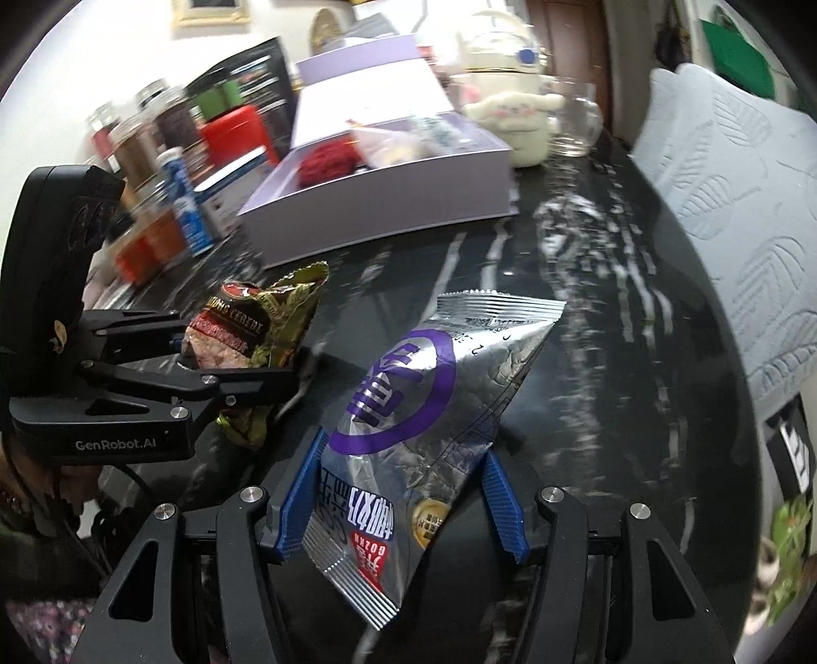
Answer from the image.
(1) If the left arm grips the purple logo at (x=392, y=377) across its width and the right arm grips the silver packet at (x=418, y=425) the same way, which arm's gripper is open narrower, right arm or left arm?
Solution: Left arm.
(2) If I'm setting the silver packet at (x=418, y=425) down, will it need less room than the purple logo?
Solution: No.
